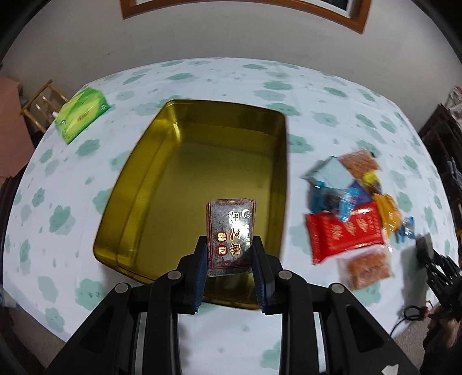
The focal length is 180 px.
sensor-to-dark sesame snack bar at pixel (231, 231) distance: 114 mm.
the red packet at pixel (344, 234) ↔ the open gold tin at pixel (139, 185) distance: 258 mm.
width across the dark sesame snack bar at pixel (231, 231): 29 mm.
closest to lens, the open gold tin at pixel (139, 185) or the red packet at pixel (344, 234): The red packet.
